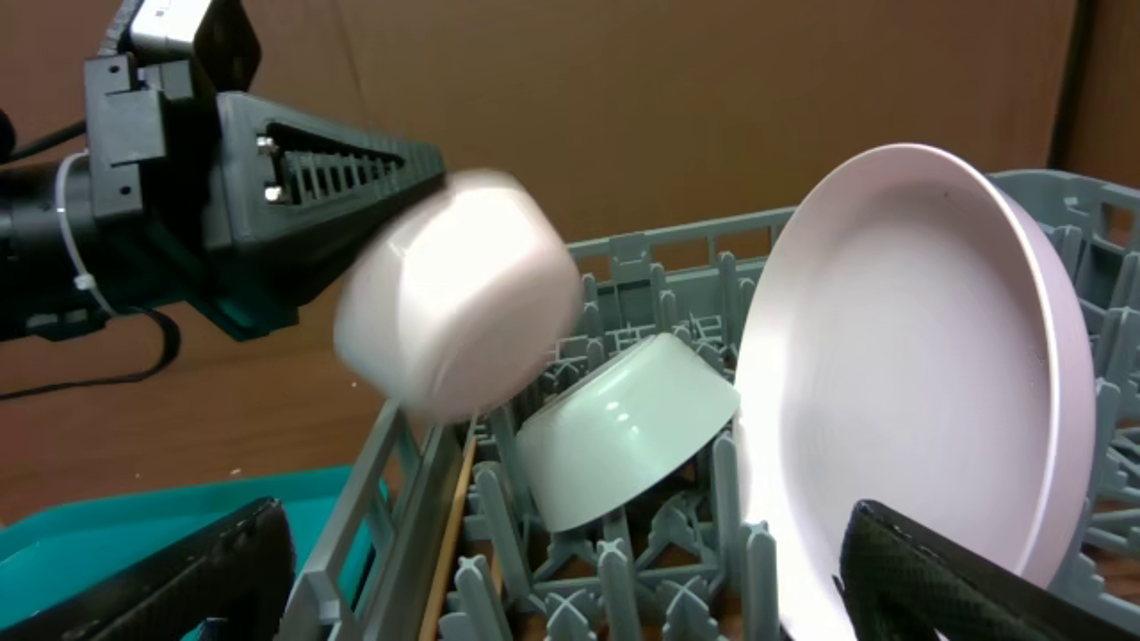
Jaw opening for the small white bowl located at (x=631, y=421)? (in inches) about 2.0 inches
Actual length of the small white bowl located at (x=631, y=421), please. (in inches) about 4.0 inches
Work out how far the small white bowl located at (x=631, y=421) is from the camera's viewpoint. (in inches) about 9.4 inches
